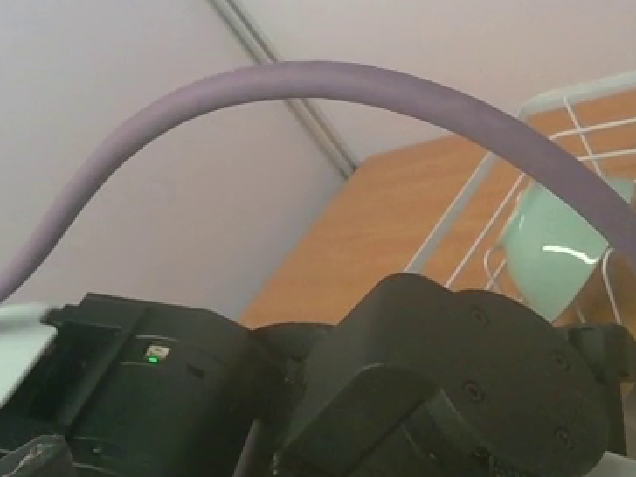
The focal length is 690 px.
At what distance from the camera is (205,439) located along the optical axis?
199 mm

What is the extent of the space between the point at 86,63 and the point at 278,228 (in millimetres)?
351

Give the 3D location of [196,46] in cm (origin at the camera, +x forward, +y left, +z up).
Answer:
(98.3, 17.1, 27.3)

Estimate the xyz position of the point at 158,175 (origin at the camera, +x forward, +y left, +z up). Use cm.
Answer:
(93.6, 21.3, 8.5)

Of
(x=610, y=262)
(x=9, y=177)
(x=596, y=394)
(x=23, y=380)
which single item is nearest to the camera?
(x=596, y=394)

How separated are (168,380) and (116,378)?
0.65 inches

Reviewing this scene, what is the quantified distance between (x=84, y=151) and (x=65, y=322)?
696 mm

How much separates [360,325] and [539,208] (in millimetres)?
325

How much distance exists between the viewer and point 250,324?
883 millimetres

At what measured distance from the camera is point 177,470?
0.624 feet

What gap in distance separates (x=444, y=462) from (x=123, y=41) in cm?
86.8

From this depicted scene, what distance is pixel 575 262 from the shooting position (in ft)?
1.425

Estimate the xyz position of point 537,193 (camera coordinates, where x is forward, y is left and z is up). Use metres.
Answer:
(0.477, -0.155, 0.032)

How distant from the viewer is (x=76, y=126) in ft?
2.869

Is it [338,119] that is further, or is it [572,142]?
[338,119]

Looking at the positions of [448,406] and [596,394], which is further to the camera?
[596,394]

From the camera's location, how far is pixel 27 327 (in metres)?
0.230

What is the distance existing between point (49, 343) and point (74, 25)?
756mm

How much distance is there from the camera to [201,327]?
0.742 ft

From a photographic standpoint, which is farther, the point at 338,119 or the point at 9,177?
the point at 338,119

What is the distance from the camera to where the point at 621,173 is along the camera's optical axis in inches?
24.53

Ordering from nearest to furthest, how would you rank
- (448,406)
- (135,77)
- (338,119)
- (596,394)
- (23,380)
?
(448,406) → (596,394) → (23,380) → (135,77) → (338,119)

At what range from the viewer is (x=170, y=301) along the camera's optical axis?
93.3 centimetres
